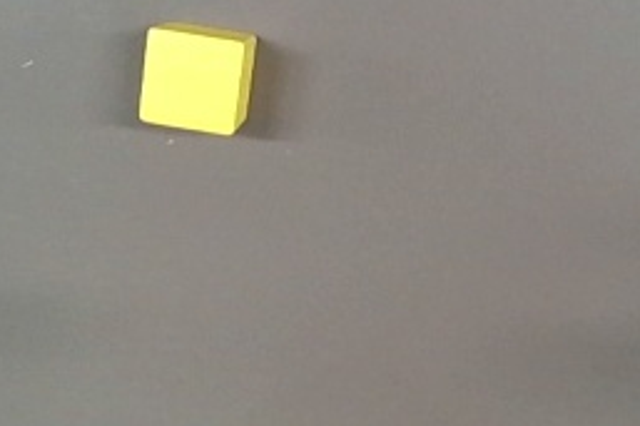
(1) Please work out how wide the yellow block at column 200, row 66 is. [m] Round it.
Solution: Maybe 0.05 m.
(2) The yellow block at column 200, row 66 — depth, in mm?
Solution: About 490 mm.
